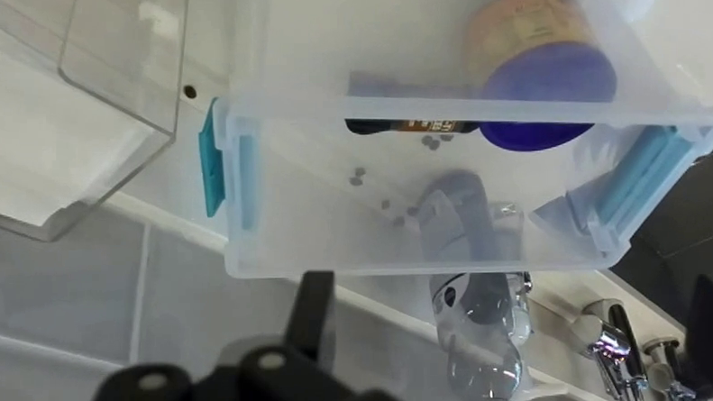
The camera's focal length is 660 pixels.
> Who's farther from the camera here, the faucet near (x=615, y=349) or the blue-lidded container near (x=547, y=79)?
faucet
